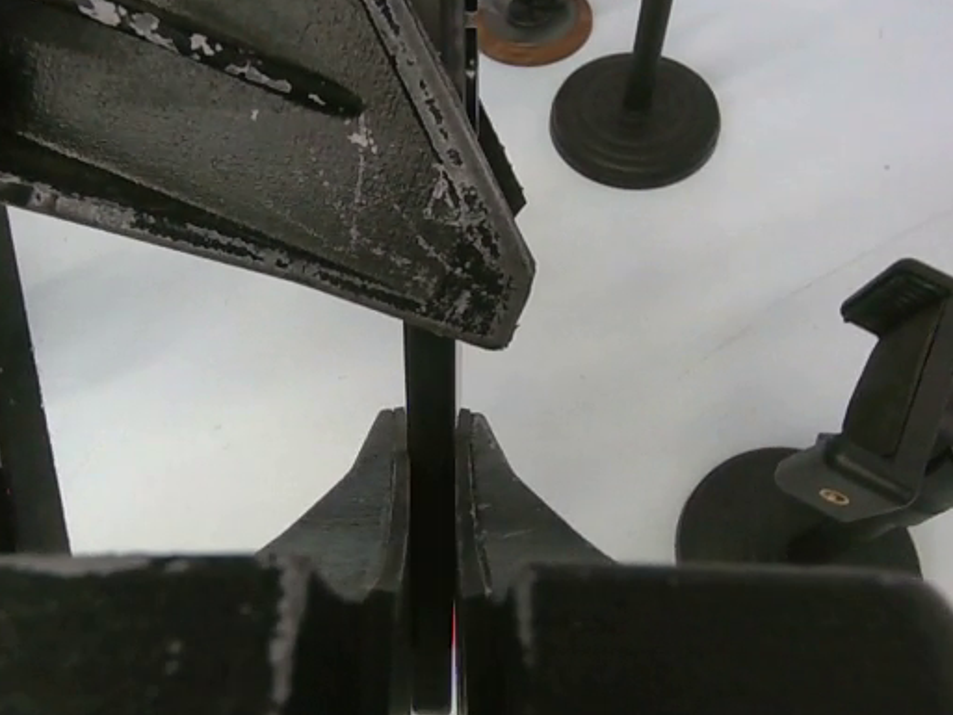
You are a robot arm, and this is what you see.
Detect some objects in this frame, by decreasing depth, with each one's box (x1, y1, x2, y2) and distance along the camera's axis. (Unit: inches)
- black round base stand: [550, 54, 721, 189]; 18.6 in
- black round base stand: [676, 448, 921, 576]; 14.1 in

